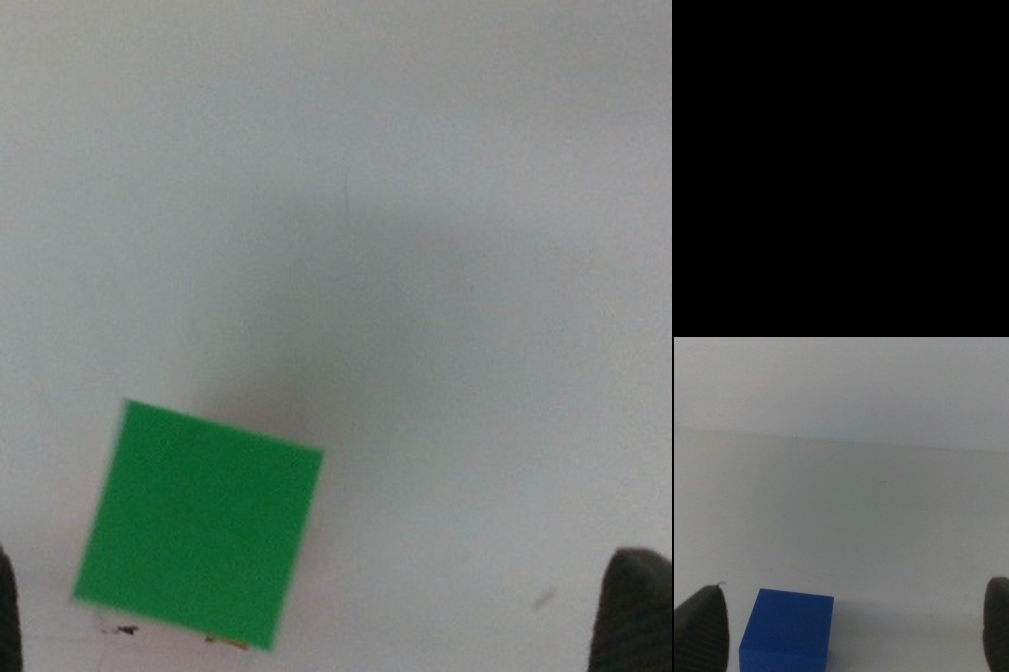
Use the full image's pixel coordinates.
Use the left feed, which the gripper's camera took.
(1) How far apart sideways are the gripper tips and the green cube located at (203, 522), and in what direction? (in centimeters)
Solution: 1.6 cm left.
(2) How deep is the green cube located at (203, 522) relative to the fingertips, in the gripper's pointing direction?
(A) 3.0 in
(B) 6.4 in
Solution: (A)
